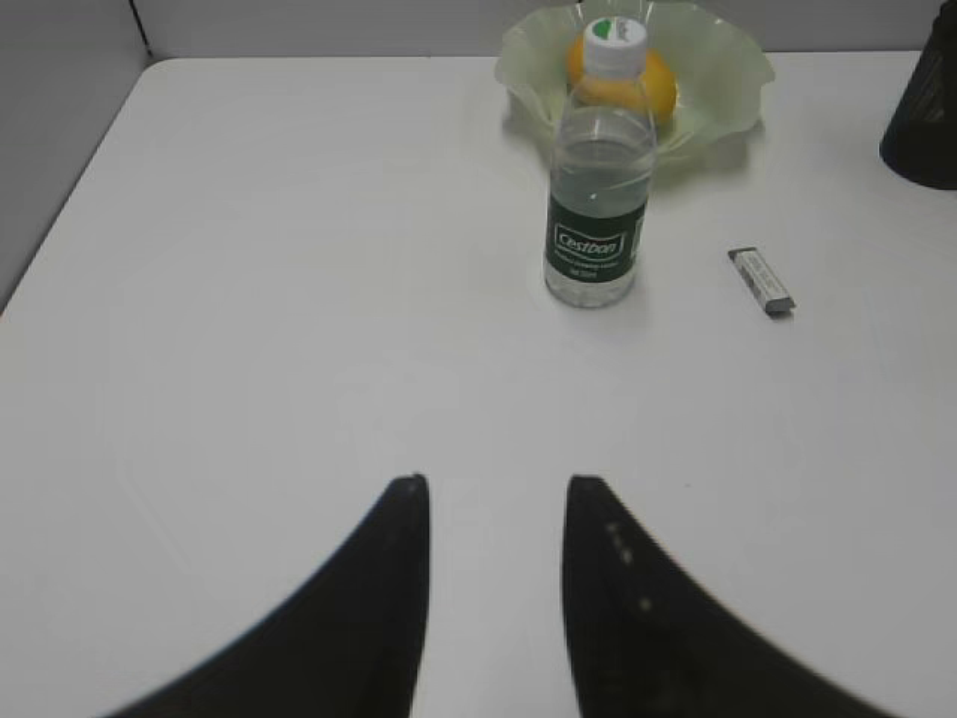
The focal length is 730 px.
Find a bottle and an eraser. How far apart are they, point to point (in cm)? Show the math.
Bottle: pixel (600, 180), depth ≈ 40.2 cm
Eraser: pixel (761, 278), depth ≈ 47.9 cm
Gap across the image ≈ 12.7 cm
Depth gap = 47.9 - 40.2 = 7.7 cm
Straight-line distance = sqrt(gap across the image^2 + depth gap^2) = sqrt(12.7^2 + 7.7^2) = 14.9 cm
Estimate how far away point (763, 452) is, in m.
0.403
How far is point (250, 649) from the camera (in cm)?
7.2
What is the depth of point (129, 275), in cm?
49.7
